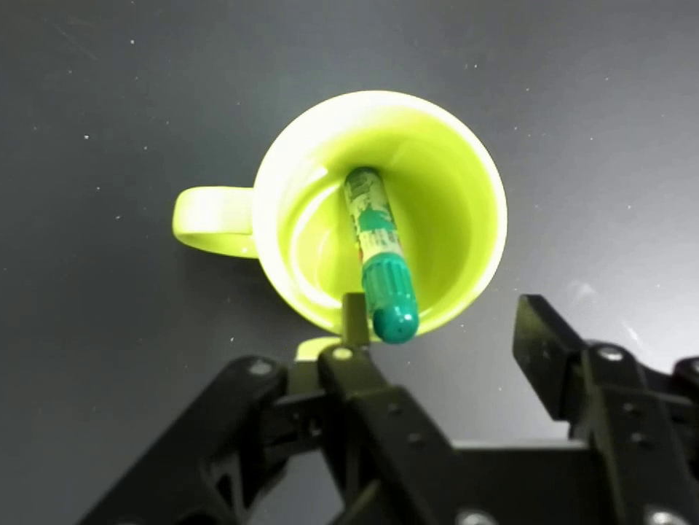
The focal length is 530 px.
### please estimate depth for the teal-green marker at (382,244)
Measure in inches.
7.6 in

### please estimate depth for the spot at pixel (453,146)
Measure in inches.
7.5 in

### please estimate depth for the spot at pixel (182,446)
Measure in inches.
3.7 in

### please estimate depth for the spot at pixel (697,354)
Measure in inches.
10.9 in

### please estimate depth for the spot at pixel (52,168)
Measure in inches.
10.8 in

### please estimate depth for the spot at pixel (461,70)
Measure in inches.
11.4 in

